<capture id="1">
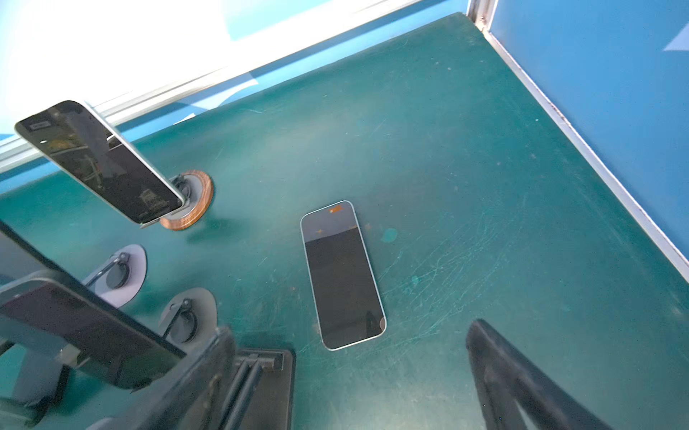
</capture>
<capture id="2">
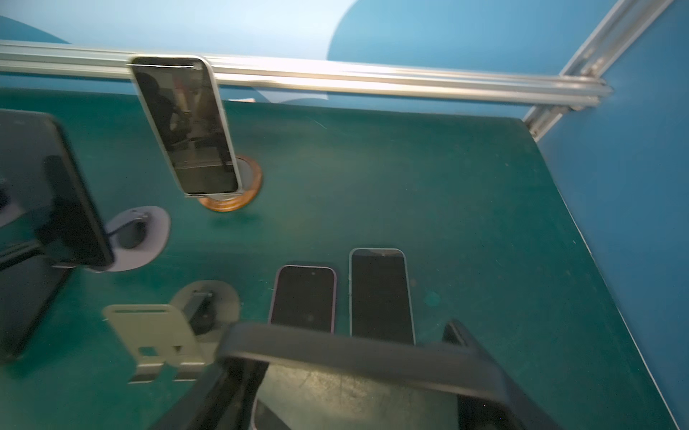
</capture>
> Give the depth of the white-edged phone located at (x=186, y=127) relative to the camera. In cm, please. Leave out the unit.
25.2
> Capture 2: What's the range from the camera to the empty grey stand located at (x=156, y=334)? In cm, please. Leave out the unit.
19.4
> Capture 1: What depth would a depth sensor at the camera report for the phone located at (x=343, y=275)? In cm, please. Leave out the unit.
27.6
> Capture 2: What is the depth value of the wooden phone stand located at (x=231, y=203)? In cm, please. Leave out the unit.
33.6
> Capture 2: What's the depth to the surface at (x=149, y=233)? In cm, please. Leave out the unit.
31.4
